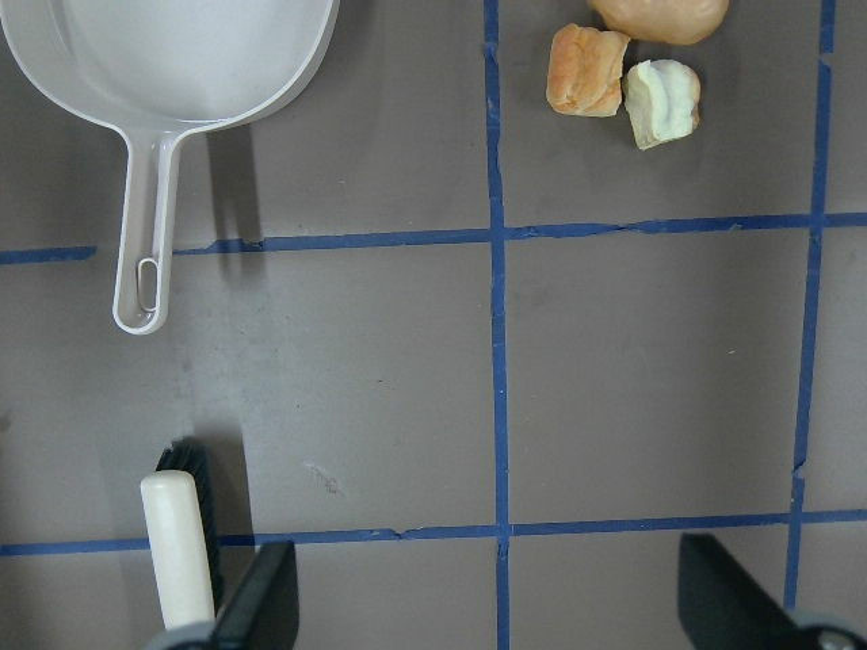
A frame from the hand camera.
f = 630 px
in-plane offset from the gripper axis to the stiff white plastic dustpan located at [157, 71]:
left by 8 in; up by 8 in
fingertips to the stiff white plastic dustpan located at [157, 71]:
17 in
